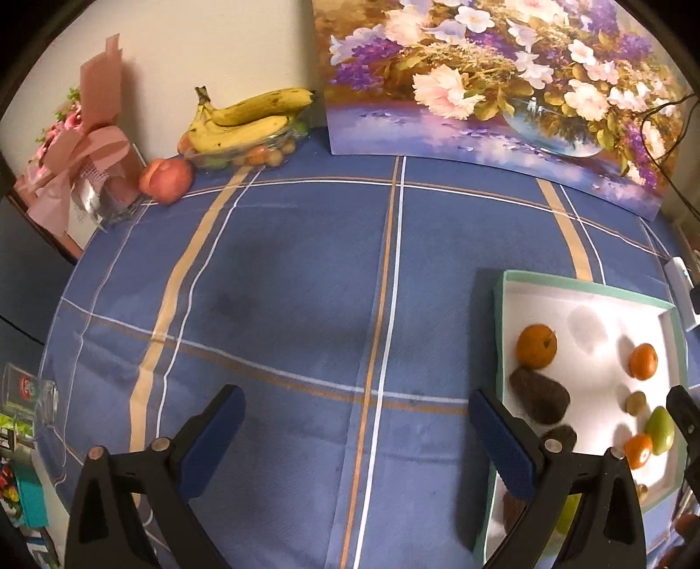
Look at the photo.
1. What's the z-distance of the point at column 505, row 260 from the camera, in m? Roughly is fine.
0.22 m
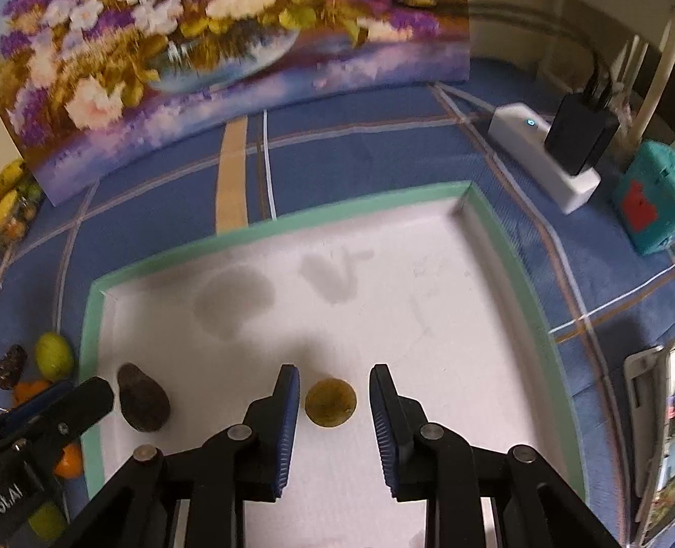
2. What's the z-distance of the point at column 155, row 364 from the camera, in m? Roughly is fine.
0.18 m
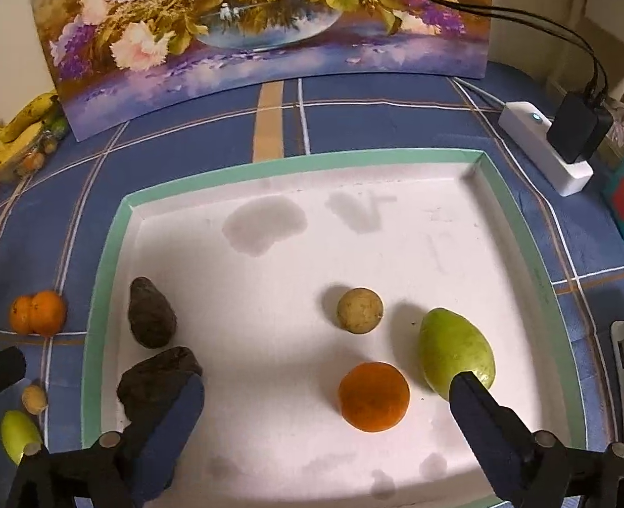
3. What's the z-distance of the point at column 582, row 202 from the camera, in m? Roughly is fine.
0.22 m
